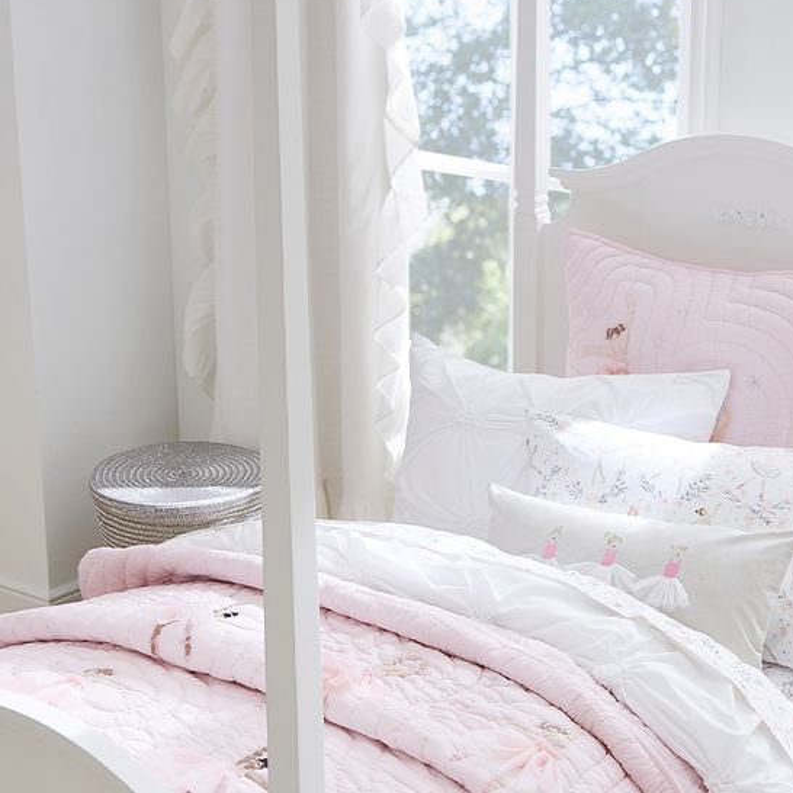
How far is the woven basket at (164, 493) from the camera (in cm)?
388.3
